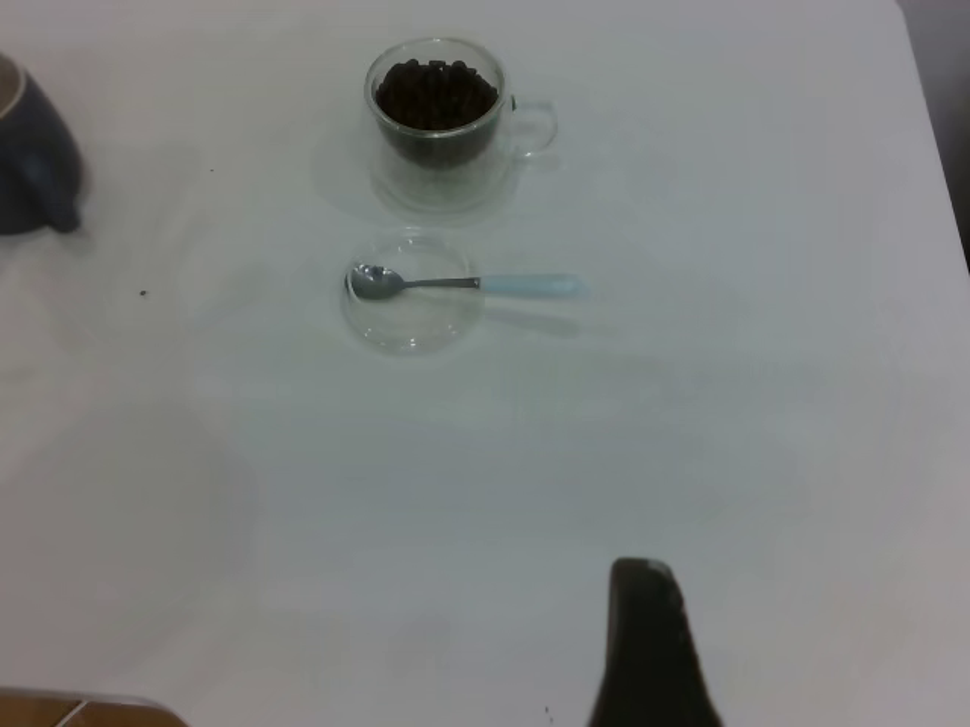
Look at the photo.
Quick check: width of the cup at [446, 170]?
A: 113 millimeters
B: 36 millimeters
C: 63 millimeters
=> A
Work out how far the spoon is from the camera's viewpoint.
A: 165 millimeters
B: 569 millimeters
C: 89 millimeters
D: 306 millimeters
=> B
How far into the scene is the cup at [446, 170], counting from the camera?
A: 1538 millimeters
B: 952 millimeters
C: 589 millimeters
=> C
